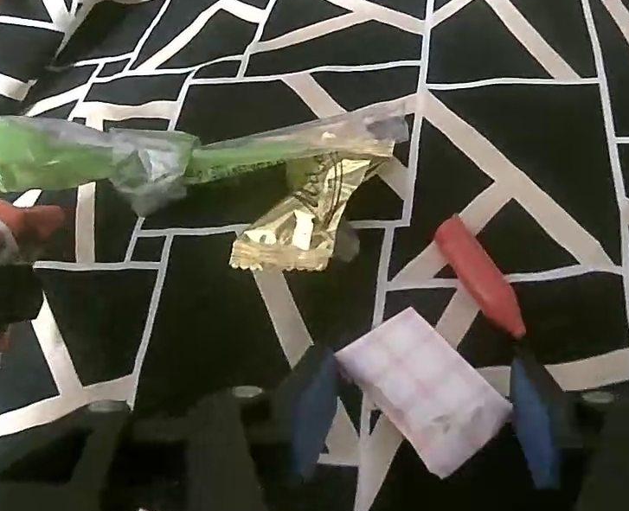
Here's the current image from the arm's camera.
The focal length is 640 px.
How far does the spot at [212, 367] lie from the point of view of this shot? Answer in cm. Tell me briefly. The scene depth at the spot at [212, 367] is 21.3 centimetres.
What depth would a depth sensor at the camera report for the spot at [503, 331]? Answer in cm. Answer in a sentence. Looking through the camera, the spot at [503, 331] is about 19.0 centimetres away.
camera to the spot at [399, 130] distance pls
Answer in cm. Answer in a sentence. From where the picture was taken, the spot at [399, 130] is about 24.7 centimetres away.
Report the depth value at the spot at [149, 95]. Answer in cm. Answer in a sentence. Along the camera's viewing axis, the spot at [149, 95] is 30.0 centimetres out.
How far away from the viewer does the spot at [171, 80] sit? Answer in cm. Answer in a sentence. The camera's distance to the spot at [171, 80] comes out to 30.2 centimetres.
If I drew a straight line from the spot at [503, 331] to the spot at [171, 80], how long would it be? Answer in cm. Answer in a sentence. Measured in 3D, the distance from the spot at [503, 331] to the spot at [171, 80] is 20.1 centimetres.
